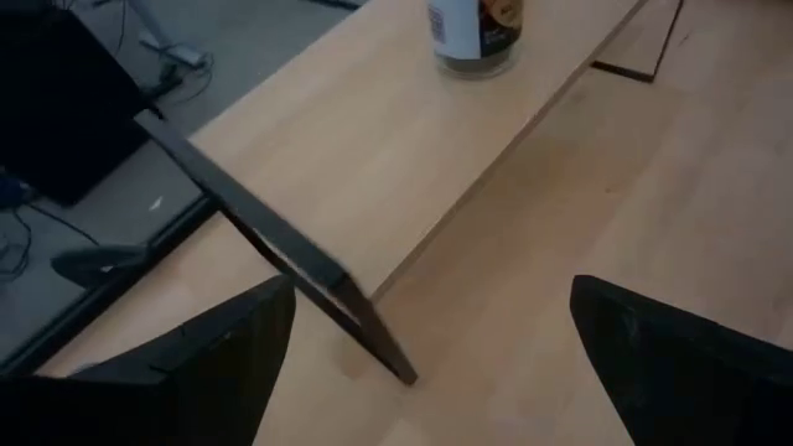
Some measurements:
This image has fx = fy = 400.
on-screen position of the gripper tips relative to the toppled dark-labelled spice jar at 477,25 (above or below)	below
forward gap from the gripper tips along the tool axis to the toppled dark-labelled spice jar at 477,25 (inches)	6
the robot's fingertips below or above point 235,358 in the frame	above
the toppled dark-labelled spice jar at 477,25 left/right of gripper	right
